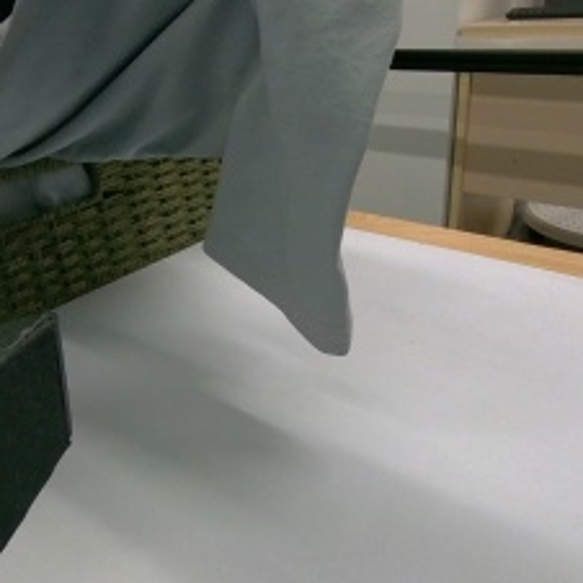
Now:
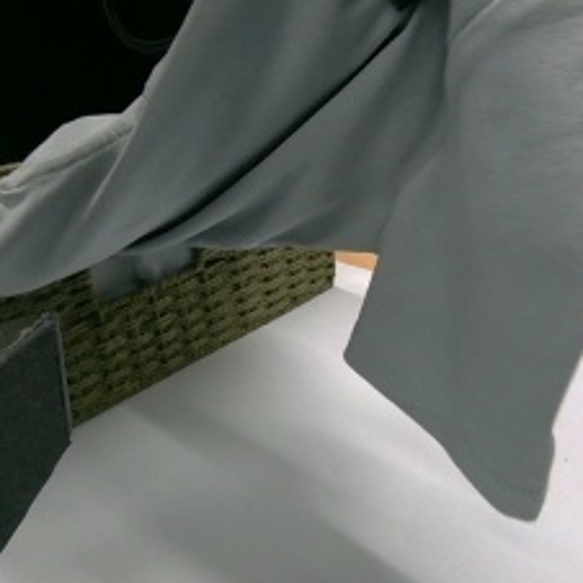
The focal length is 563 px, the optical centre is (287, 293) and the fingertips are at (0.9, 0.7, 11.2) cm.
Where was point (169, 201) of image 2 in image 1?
[46, 104]
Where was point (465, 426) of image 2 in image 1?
[291, 286]
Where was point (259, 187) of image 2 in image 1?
[125, 92]
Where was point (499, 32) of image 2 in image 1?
out of view
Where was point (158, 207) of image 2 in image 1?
[37, 109]
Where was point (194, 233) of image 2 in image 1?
[74, 139]
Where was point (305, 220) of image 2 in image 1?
[169, 129]
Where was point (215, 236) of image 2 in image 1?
[95, 143]
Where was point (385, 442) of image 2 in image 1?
[259, 338]
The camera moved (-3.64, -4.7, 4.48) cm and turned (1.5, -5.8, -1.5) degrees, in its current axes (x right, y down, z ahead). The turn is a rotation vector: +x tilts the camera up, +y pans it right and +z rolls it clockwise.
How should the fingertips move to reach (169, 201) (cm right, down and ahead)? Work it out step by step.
Match in image 1: (46, 104)
Lens distortion: small
With the camera's turn undone = (46, 104) rotated by (-1.5, 5.8, 1.5) degrees = (117, 122)
Disparity in y = 122 − 201 = -79 px
Pixels from centre = 122 − 293 = -171 px
Depth = (focal length × move down − pixels from centre × move ahead) ÷ disparity = (563 × (-4.7) − (-171) × 4.48) ÷ (-79) = (-2646.1 − (-766.08)) ÷ (-79) = -1880.02 ÷ (-79) = 23.8 cm
Right of the camera = (x − centre x) × depth ÷ focal length = (169 − 287) × 23.8 ÷ 563 = -5.0 cm
Down from the camera = (y − centre y) × depth ÷ focal length = (201 − 293) × 23.8 ÷ 563 = -3.9 cm
From the fingertips = (right, down, depth) − fingertips = (-5.0, -3.9, 23.8) − (0.9, 0.7, 11.2) = (-5.9, -4.6, 12.6) cm
If I closed now, would that point be between the fingertips? no
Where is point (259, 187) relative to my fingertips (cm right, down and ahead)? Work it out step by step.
Match in image 1: (125, 92)
Lens distortion: small
With the camera's turn undone = (125, 92) rotated by (-1.5, 5.8, 1.5) degrees = (191, 110)
Disparity in y = 110 − 187 = -77 px
Pixels from centre = 110 − 293 = -183 px
Depth = (focal length × move down − pixels from centre × move ahead) ÷ disparity = (563 × (-4.7) − (-183) × 4.48) ÷ (-77) = (-2646.1 − (-819.84)) ÷ (-77) = -1826.26 ÷ (-77) = 23.7 cm
Right of the camera = (x − centre x) × depth ÷ focal length = (259 − 287) × 23.7 ÷ 563 = -1.2 cm
Down from the camera = (y − centre y) × depth ÷ focal length = (187 − 293) × 23.7 ÷ 563 = -4.5 cm
From the fingertips = (right, down, depth) − fingertips = (-1.2, -4.5, 23.7) − (0.9, 0.7, 11.2) = (-2.1, -5.2, 12.5) cm
If I closed now, would that point be between the fingertips? no
